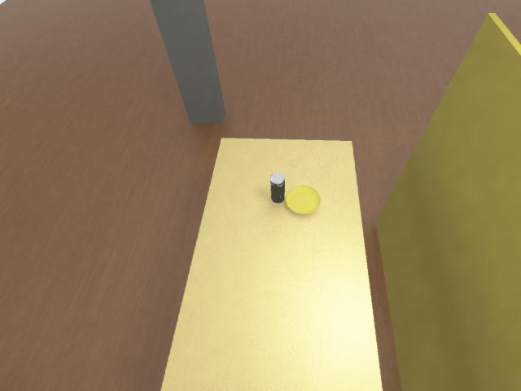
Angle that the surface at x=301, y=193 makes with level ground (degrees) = 3
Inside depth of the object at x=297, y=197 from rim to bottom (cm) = 1.1
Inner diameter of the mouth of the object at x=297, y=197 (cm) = 13.2
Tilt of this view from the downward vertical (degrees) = 35
